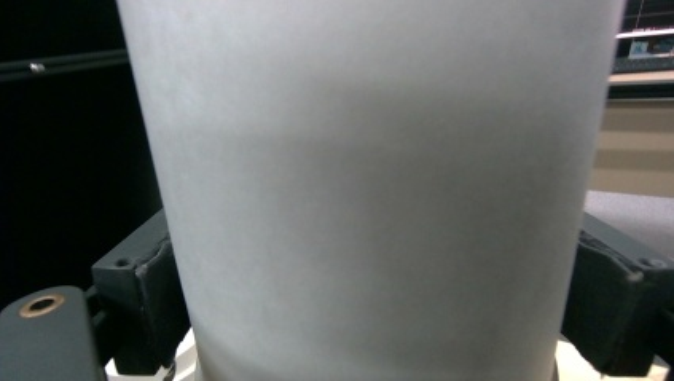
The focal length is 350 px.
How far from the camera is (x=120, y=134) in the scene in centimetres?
102.3

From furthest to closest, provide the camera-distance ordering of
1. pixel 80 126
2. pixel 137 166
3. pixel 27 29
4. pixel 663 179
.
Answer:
pixel 663 179, pixel 137 166, pixel 80 126, pixel 27 29

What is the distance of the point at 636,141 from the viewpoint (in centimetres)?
121.4

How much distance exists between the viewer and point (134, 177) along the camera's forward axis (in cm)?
107.8

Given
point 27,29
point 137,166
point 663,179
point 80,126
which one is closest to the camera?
point 27,29

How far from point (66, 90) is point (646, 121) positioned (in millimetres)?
1784

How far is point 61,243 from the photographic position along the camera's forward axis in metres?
0.912

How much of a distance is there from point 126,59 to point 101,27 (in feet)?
0.316

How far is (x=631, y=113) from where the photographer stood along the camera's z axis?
3.906ft

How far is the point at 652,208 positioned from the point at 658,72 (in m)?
0.476

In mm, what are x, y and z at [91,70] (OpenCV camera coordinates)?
(-672, -328, 937)

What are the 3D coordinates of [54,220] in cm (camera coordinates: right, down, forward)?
(-73.6, 7.9, 89.3)

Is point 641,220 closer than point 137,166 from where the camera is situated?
No

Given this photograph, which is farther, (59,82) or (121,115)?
(121,115)

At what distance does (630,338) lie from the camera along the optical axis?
0.064 m

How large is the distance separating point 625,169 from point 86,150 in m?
1.774

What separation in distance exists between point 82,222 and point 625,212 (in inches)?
72.17

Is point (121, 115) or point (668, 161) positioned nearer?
point (121, 115)

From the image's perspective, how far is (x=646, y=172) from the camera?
1.238 metres

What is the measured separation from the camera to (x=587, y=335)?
71mm

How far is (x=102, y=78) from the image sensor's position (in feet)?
3.159

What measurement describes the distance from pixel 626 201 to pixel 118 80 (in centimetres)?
179.4

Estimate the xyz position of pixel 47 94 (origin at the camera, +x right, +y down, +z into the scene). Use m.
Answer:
(-0.722, -0.238, 0.851)
